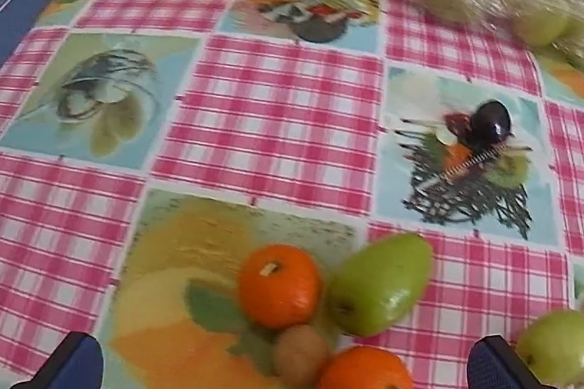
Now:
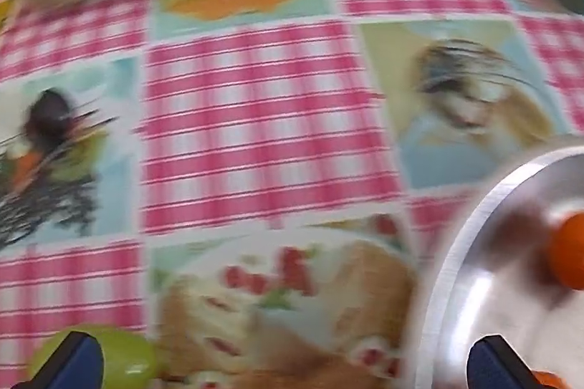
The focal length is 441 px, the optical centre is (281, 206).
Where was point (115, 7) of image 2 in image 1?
[500, 46]
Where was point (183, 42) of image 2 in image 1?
[567, 108]
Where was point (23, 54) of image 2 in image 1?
[425, 46]
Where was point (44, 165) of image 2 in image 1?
[476, 163]
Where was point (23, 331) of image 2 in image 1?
[469, 305]
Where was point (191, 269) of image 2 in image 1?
out of view
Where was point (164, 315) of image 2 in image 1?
hidden
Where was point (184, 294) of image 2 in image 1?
out of view
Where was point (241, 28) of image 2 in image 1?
out of view
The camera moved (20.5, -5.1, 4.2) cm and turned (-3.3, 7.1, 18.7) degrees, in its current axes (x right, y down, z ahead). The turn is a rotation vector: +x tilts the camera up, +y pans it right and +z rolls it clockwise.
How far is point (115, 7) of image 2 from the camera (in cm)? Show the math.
In image 1: (500, 46)
Lens distortion: too large to triangulate
Depth ~ 27.2 cm
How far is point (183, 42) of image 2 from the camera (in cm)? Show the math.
In image 1: (567, 108)
Lens distortion: too large to triangulate
Depth ~ 25.2 cm
